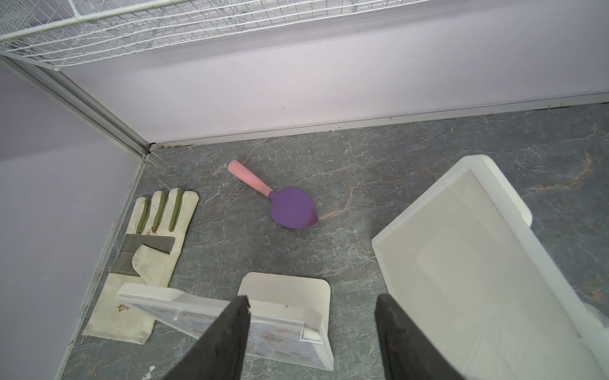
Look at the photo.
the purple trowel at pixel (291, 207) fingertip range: 30.9 cm
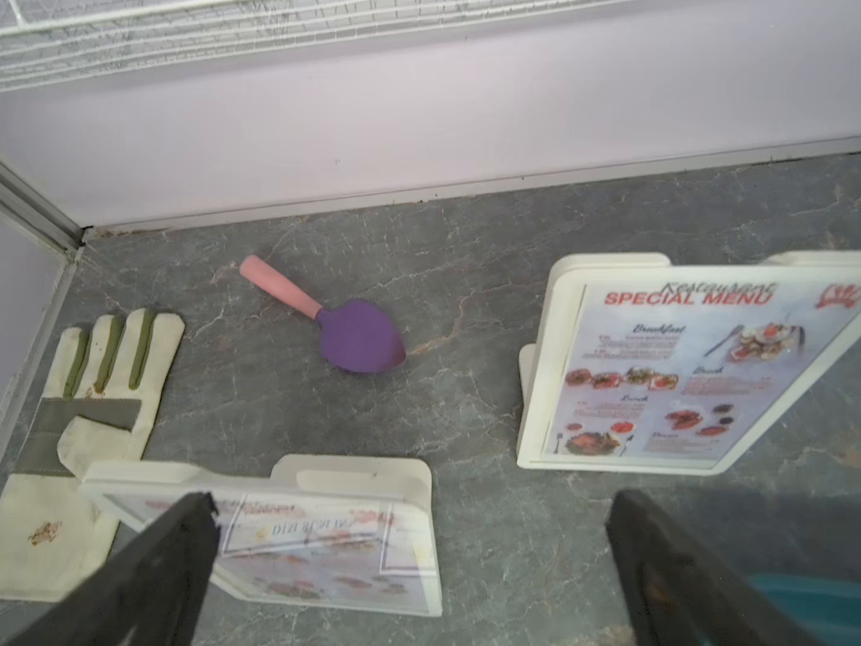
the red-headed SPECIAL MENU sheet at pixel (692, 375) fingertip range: 24.1 cm
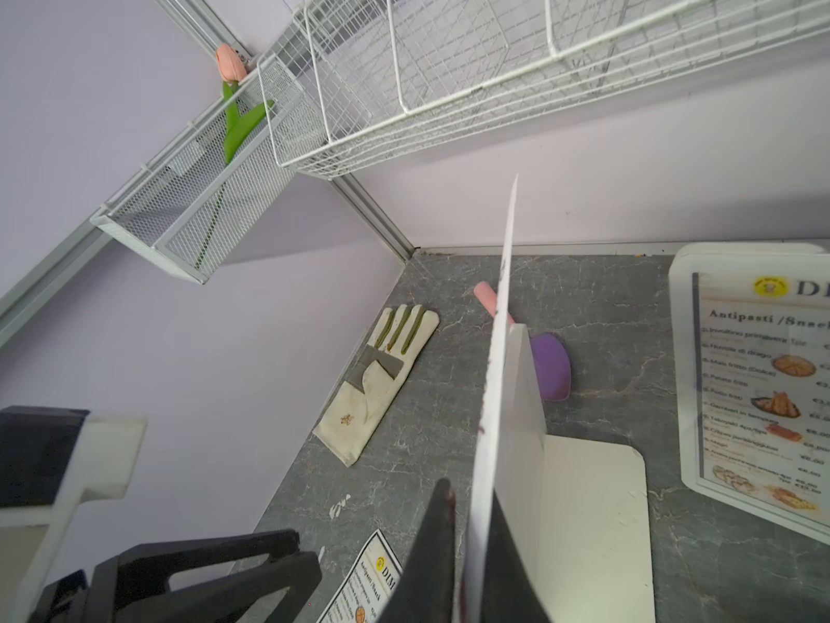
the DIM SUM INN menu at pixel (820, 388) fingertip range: 20.5 cm
